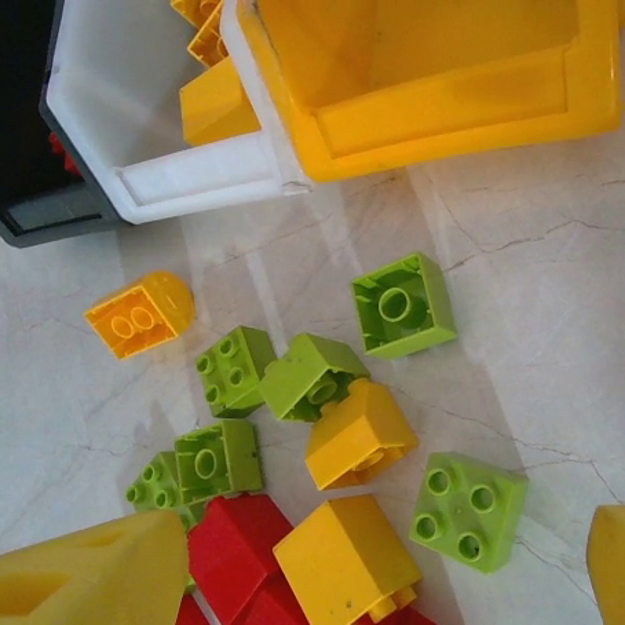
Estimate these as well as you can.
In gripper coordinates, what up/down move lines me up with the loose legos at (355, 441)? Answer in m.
down by 0.047 m

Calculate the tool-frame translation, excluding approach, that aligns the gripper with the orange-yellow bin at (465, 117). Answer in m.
right by 0.029 m and up by 0.057 m

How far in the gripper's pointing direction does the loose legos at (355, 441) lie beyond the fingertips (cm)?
approx. 8.8 cm

